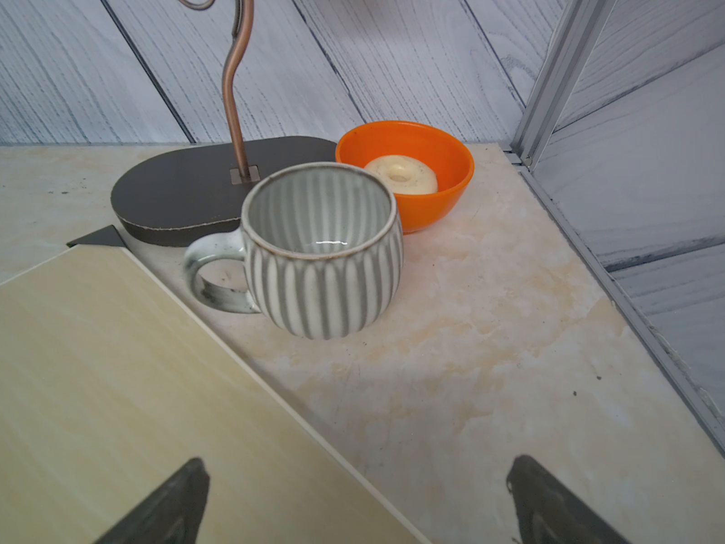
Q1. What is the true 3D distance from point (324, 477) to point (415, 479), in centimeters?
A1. A straight line from point (324, 477) to point (415, 479) would be 4.6 centimetres long.

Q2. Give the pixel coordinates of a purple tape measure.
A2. There isn't a purple tape measure in this view.

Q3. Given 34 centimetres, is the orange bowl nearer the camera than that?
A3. yes

